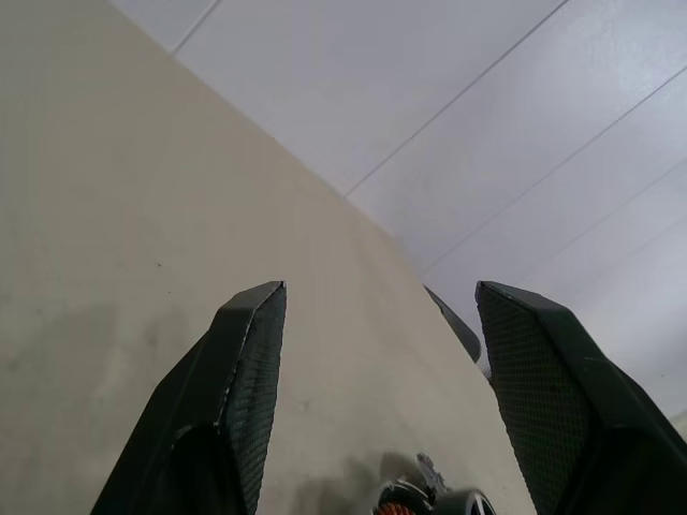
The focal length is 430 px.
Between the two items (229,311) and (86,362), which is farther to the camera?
(86,362)

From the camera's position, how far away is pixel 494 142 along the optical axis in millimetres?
805

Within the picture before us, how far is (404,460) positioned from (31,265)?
0.841 ft

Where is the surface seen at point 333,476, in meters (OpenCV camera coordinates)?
(-0.006, 0.118, 0.228)

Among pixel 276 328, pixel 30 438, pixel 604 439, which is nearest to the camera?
pixel 604 439

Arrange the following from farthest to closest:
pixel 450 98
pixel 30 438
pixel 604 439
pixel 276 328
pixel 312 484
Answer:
pixel 450 98
pixel 312 484
pixel 30 438
pixel 276 328
pixel 604 439

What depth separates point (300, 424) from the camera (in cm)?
23.4

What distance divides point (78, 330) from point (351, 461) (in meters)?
0.166

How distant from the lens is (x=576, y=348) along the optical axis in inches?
2.74

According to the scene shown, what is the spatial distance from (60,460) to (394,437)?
232mm

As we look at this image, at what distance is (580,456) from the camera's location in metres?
0.063

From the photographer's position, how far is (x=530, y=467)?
3.07 inches

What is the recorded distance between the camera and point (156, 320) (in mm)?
203

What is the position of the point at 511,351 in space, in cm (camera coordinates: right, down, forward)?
(3.5, 1.9, 8.7)

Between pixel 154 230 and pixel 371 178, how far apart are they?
56.8 cm

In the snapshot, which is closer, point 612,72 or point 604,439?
point 604,439

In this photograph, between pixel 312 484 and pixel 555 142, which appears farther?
pixel 555 142

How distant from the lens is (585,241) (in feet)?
3.250

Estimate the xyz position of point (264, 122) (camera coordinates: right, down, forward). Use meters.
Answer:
(-0.118, -0.205, 0.630)

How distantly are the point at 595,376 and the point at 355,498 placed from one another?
203 millimetres

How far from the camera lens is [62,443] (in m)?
0.135

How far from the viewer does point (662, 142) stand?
88.4 centimetres

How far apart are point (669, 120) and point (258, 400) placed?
42.94 inches
